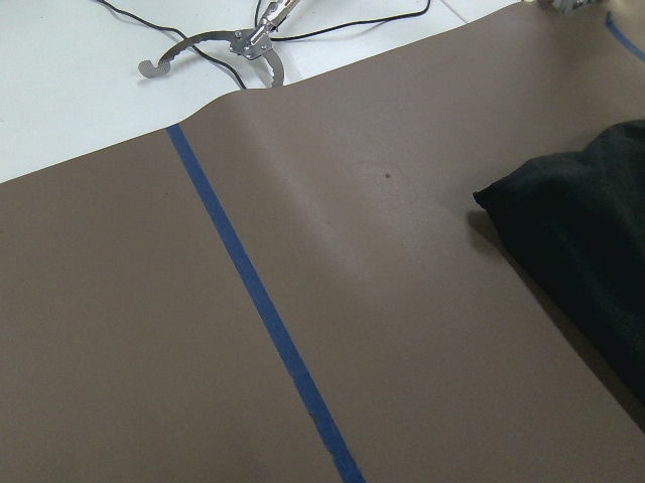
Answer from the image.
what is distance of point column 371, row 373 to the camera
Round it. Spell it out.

Twenty-six centimetres.

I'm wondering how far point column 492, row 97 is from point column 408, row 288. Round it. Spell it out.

Nineteen centimetres.

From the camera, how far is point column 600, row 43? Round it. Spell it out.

Forty-two centimetres.

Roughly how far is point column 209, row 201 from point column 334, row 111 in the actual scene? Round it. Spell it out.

Twelve centimetres.

